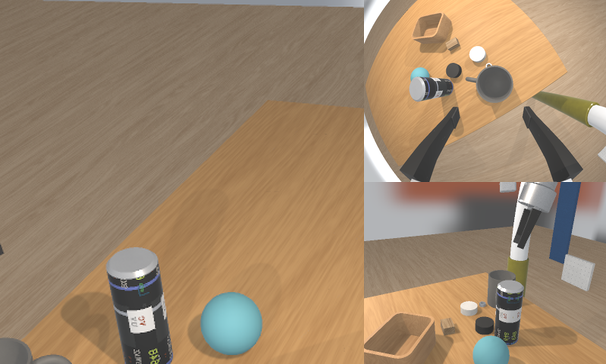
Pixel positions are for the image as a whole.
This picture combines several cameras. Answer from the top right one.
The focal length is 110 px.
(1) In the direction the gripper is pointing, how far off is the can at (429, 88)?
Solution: 7.7 cm
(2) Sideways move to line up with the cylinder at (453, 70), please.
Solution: Left 10.6 cm
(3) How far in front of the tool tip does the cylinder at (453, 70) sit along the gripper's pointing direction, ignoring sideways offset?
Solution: 18.1 cm
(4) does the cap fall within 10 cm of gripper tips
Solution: No
